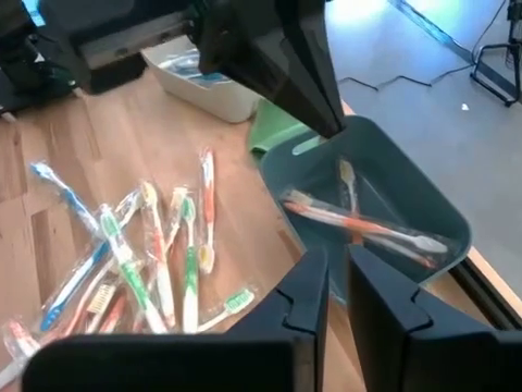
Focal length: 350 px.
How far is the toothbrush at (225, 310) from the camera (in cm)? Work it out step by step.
True size ≈ 6.5 cm
Endpoints: (198, 329), (253, 292)
Size in pixels = √((253 − 198)² + (329 − 292)²) = 66 px
Distance = focal length × true size / size in pixels = 350 × 6.5 / 66 = 34.5 cm
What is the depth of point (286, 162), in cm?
40.3
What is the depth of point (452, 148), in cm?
153.9
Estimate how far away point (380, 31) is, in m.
2.05
